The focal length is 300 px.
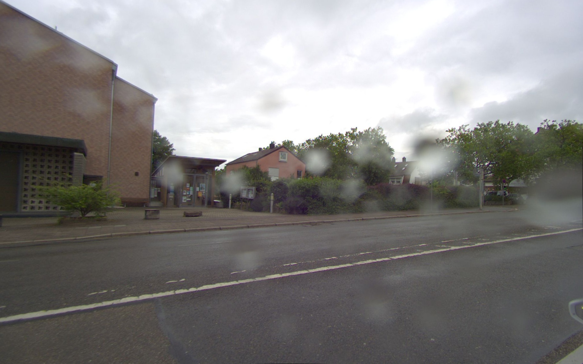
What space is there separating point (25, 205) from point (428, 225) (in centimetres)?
1954

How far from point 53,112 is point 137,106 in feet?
19.0

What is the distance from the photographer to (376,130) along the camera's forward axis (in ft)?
210

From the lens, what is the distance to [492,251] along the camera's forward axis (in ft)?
22.1

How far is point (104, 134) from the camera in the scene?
20443 mm

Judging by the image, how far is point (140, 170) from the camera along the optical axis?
24.0 m

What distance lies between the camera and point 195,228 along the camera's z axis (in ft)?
36.2

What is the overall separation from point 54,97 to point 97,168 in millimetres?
4903

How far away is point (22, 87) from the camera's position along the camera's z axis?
59.6 ft

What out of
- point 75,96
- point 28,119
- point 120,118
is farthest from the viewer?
point 120,118

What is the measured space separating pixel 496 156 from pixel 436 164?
7683 mm

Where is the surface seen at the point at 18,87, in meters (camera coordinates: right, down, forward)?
(-16.62, -5.64, 18.07)

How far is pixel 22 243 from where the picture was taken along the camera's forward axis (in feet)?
26.3

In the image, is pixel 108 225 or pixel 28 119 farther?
pixel 28 119

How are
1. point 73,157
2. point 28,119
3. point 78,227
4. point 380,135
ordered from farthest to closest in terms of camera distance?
point 380,135, point 28,119, point 73,157, point 78,227

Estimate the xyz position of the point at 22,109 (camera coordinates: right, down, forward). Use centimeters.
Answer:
(-1651, -435, 1816)

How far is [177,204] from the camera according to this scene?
79.9 ft

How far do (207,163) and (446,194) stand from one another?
1978 centimetres

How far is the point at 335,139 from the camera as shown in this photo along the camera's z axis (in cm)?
6531

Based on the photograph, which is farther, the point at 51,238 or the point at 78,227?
the point at 78,227

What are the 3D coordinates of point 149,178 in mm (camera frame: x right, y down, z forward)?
(-11828, -483, 24537)

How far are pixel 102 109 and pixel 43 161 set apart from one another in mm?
5910
